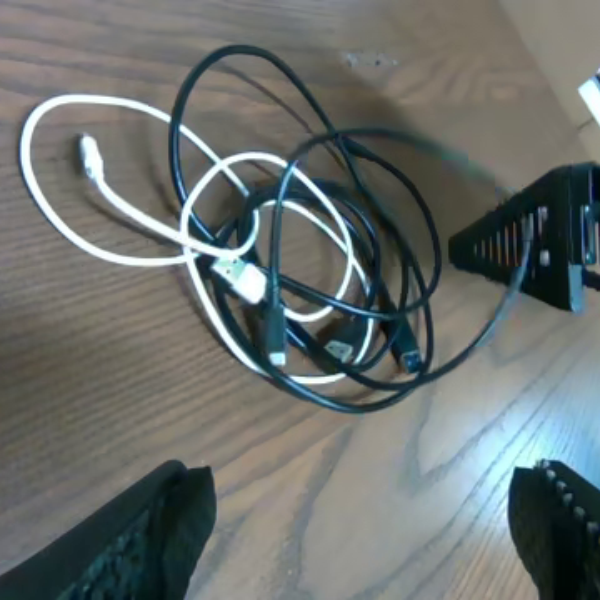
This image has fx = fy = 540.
Input: State the distance between the gripper fingertips and the white plug @ (89, 147). A rough figure will do. Use a full sentence.
Output: Right now, the white plug @ (89, 147) is 200 mm from the gripper tips.
